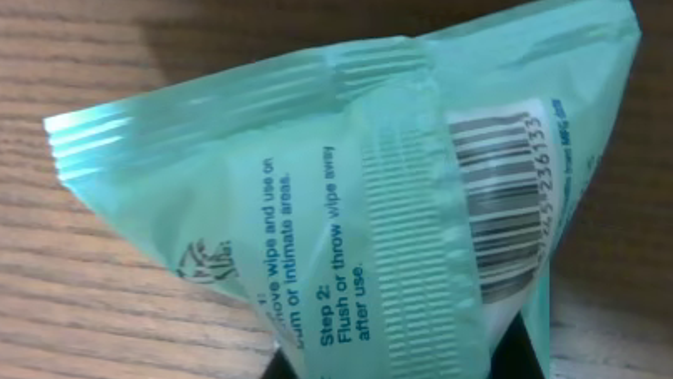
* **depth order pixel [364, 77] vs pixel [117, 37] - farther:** pixel [117, 37]
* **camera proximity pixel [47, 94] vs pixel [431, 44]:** pixel [431, 44]
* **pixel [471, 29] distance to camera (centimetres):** 8.3
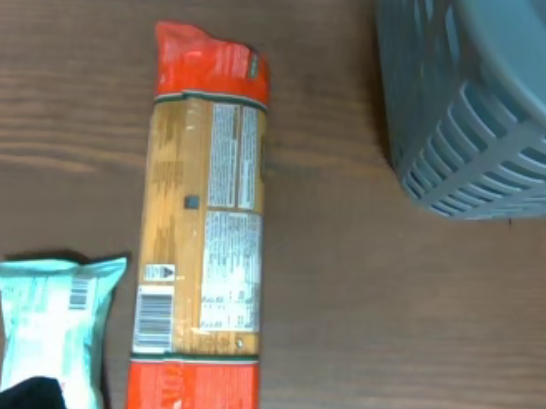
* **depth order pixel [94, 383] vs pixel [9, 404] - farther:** pixel [94, 383]
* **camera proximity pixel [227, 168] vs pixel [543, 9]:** pixel [227, 168]
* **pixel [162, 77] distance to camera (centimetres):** 39.8
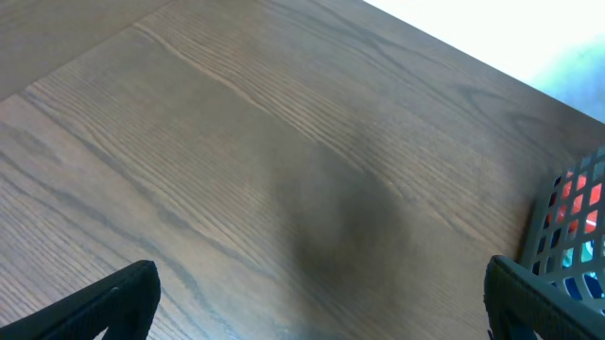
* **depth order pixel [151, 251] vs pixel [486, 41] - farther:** pixel [486, 41]
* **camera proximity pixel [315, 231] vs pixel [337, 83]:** pixel [315, 231]
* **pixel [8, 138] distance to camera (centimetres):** 38.2
